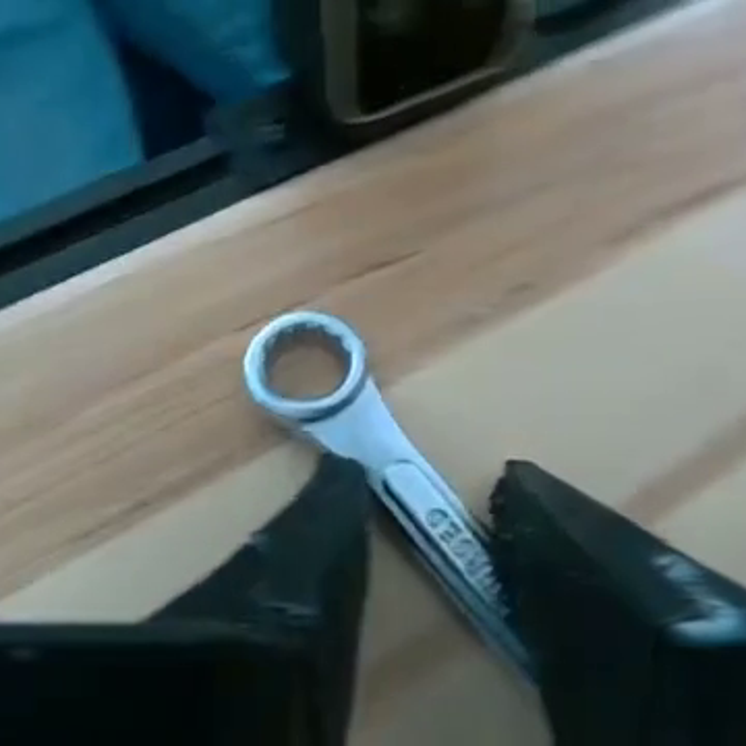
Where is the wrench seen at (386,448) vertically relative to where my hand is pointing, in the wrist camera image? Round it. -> up by 1 centimetre
